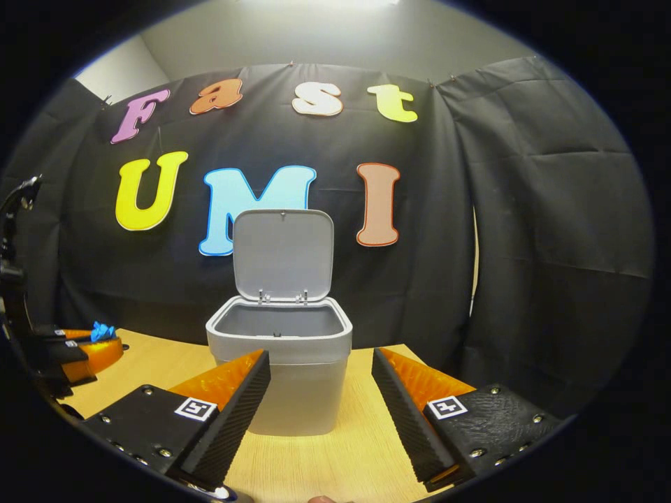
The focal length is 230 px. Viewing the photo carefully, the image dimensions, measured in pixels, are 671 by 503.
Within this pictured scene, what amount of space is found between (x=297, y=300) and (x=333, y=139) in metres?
0.57

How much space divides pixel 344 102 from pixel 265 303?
2.617ft

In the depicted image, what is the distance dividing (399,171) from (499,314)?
24.43 inches

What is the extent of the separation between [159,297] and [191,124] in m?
0.68

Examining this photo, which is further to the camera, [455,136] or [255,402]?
[455,136]

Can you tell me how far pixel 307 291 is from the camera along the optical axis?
43.0 cm

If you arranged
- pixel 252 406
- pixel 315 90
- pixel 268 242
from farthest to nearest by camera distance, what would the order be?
pixel 315 90, pixel 268 242, pixel 252 406

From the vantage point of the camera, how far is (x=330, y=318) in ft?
1.33

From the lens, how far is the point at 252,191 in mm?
577

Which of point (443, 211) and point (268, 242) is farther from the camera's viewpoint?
point (443, 211)

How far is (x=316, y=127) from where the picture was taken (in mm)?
621

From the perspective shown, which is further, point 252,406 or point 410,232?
point 410,232

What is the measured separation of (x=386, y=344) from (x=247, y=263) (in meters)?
0.63

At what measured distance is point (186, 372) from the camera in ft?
1.31

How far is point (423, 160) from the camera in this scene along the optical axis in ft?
2.29

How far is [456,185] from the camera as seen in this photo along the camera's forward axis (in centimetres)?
66.7

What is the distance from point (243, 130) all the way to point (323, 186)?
351 millimetres

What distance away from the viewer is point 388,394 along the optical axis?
10.1 centimetres

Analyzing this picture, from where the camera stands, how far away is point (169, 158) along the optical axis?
1.665 ft

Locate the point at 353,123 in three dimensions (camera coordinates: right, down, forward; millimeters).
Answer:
(69, -503, 646)

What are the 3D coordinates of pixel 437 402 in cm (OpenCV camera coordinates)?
(4.5, 7.1, 6.5)

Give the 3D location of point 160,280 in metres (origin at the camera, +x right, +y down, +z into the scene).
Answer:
(-0.551, 0.100, 0.534)

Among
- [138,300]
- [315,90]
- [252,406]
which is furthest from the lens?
[315,90]
